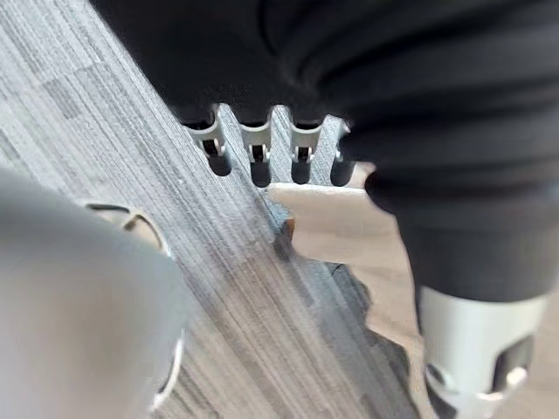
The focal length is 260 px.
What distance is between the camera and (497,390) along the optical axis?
90 mm

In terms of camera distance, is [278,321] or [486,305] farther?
[278,321]

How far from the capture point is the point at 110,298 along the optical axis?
0.135 meters

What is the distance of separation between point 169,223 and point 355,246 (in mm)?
332

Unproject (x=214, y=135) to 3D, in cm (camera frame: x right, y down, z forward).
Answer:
(-4.0, -4.5, 14.3)

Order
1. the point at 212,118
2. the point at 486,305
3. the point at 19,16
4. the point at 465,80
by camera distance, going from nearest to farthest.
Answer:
the point at 465,80
the point at 486,305
the point at 212,118
the point at 19,16

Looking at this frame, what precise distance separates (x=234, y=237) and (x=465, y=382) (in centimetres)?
46.1

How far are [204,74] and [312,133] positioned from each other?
0.252 feet

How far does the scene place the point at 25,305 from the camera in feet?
0.350

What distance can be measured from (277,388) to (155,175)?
497mm

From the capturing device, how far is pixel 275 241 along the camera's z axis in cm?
55.2

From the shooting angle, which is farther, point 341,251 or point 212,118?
point 341,251

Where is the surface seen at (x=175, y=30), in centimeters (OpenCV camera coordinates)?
(-2.7, -4.6, 6.4)

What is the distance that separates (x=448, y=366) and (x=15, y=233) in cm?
17.8

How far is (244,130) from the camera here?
0.463 ft

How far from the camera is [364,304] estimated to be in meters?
0.633

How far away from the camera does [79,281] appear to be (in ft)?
0.399

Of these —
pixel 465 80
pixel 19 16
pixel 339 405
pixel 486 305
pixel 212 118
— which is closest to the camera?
pixel 465 80

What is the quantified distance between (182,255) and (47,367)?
15.26 inches

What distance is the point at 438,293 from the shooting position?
0.077m

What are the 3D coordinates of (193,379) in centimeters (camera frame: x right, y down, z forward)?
(-17.9, 30.5, 50.2)

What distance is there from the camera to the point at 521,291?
0.226 ft

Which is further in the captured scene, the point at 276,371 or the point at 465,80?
the point at 276,371
